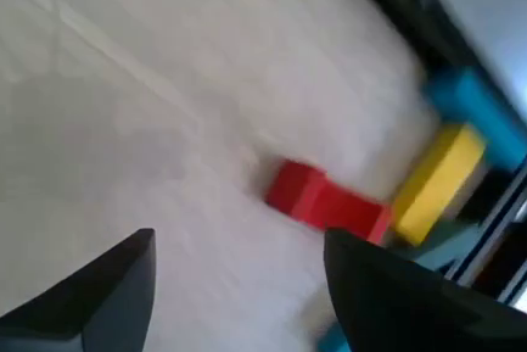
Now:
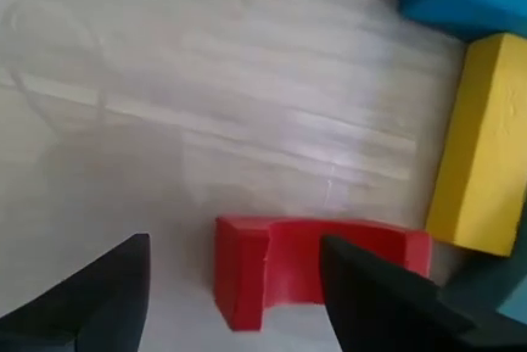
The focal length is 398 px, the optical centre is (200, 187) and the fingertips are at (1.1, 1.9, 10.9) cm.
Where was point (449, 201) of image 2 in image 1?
[403, 203]
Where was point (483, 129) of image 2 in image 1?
[435, 172]
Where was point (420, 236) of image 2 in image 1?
[391, 209]
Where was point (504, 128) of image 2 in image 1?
[444, 175]
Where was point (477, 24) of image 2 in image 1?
[455, 113]
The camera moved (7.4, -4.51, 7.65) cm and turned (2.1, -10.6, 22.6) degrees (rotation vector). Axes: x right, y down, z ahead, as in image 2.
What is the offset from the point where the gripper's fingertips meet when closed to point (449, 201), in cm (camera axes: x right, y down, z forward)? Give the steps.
Match in image 1: (403, 203)
Lens distortion: small
Without the rotation = (403, 203) rotated by (-2.1, 10.6, -22.6) degrees = (496, 116)
Parallax in y = 116 − 201 = -85 px
Pixels from centre = 116 − 187 = -71 px
Depth = (focal length × move down − pixels from centre × move ahead) ÷ parallax = (398 × (-4.51) − (-71) × 7.65) ÷ (-85) = (-1794.98 − (-543.15)) ÷ (-85) = -1251.83 ÷ (-85) = 14.7 cm
Right of the camera = (x − centre x) × depth ÷ focal length = (449 − 200) × 14.7 ÷ 398 = 9.2 cm
Down from the camera = (y − centre y) × depth ÷ focal length = (201 − 187) × 14.7 ÷ 398 = 0.5 cm
Offset = (right, down, depth) − fingertips = (9.2, 0.5, 14.7) − (1.1, 1.9, 10.9) = (8.1, -1.4, 3.8) cm
Would the fingertips close on that exact spot? no
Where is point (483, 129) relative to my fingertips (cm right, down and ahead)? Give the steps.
Match in image 1: (435, 172)
Lens distortion: small
Without the rotation = (435, 172) rotated by (-2.1, 10.6, -22.6) degrees = (519, 69)
Parallax in y = 69 − 129 = -60 px
Pixels from centre = 69 − 187 = -118 px
Depth = (focal length × move down − pixels from centre × move ahead) ÷ parallax = (398 × (-4.51) − (-118) × 7.65) ÷ (-60) = (-1794.98 − (-902.7)) ÷ (-60) = -892.28 ÷ (-60) = 14.9 cm
Right of the camera ≈ 10.8 cm
Down from the camera ≈ -2.2 cm
Offset = (right, down, depth) − fingertips = (10.8, -2.2, 14.9) − (1.1, 1.9, 10.9) = (9.7, -4.1, 4.0) cm
Would the fingertips close on that exact spot? no
